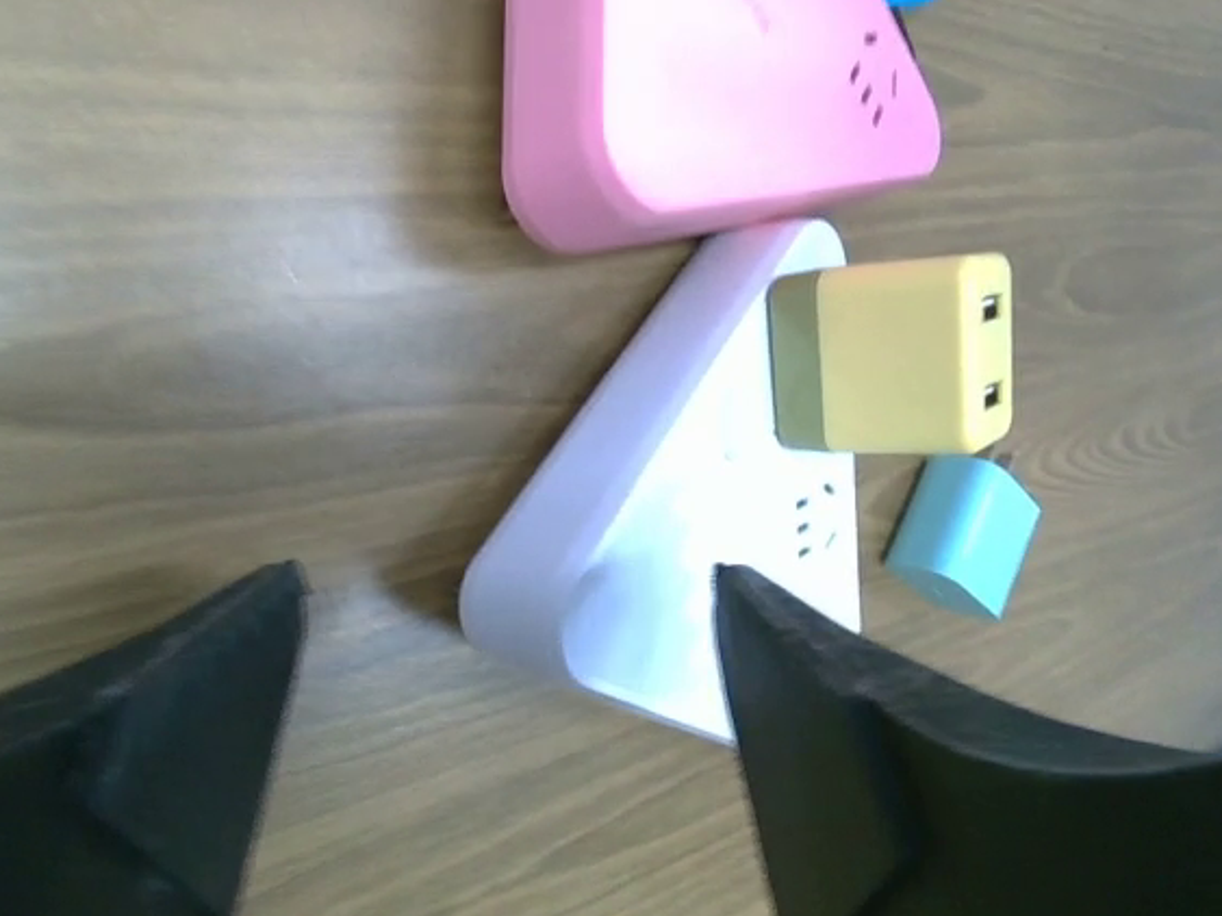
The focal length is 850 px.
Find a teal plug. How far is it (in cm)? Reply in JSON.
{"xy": [971, 519], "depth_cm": 27.1}
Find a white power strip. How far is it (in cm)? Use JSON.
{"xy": [671, 480], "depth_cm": 17.8}
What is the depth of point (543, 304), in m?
0.206
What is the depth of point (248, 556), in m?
0.175
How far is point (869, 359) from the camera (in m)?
0.181
